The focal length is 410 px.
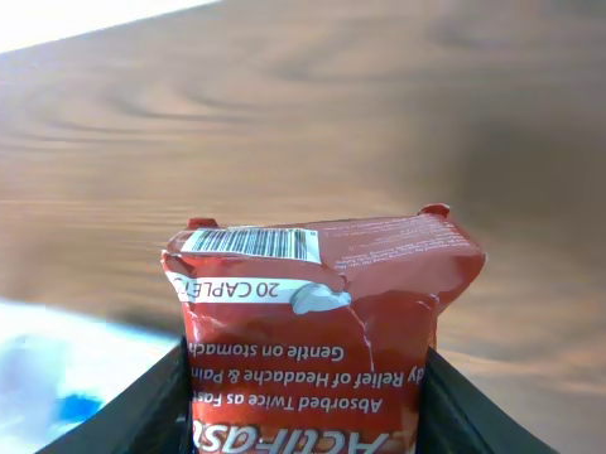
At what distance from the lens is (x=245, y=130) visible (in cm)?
36.3

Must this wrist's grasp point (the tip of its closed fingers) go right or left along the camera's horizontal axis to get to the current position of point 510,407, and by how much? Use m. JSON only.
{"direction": "right", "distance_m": 0.126}

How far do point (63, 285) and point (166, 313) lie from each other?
126 millimetres

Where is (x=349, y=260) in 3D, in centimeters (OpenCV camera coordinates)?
(0.9, 0.7, 8.2)

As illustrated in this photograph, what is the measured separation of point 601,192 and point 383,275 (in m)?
0.251

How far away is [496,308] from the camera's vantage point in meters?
0.263

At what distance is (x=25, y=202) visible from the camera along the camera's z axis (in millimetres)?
440

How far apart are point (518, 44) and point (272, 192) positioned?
216 millimetres

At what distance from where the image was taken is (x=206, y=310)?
0.079 m

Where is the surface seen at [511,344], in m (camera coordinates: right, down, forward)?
(0.131, 0.074, 0.255)

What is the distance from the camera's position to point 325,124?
0.337 m

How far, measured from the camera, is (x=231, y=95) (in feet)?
1.237

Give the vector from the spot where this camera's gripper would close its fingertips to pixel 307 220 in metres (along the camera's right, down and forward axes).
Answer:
(0.003, -0.040, 0.228)

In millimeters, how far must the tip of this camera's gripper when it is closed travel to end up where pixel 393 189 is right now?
229

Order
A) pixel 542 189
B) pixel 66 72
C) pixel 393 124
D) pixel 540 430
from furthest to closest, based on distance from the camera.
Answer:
pixel 66 72 > pixel 393 124 > pixel 542 189 > pixel 540 430

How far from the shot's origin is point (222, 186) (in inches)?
14.08

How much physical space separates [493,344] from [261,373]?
0.225 m

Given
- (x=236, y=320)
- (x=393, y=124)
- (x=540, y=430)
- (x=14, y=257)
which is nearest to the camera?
(x=236, y=320)

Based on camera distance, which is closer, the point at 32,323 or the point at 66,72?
the point at 32,323

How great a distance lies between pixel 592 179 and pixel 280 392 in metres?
0.270

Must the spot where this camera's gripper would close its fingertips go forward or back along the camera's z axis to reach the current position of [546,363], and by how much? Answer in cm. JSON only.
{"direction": "forward", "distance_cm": 15.1}

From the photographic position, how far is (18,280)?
417 mm

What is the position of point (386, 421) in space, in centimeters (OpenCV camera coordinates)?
(1.7, 3.9, 8.1)

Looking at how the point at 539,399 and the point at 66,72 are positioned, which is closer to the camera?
the point at 539,399

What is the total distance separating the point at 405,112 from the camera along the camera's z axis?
1.034 ft

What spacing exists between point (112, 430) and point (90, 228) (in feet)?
1.252

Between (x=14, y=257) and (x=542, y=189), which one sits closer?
(x=542, y=189)
